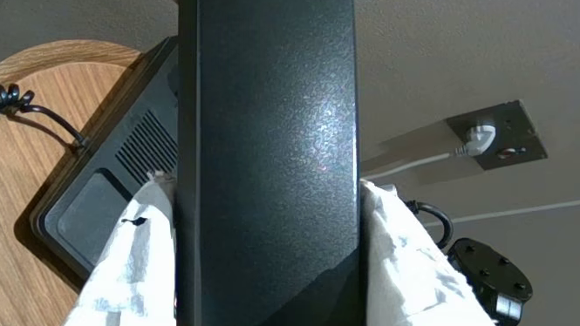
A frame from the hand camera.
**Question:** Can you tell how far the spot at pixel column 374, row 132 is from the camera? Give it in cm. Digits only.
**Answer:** 82

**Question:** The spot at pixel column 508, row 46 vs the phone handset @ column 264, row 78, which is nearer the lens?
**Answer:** phone handset @ column 264, row 78

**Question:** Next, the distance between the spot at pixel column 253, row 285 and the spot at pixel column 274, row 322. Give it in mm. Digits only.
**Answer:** 7

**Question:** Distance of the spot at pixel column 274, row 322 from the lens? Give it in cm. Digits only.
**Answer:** 10

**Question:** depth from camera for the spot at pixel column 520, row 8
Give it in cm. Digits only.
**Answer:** 60

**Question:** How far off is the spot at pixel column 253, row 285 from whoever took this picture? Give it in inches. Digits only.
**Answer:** 4

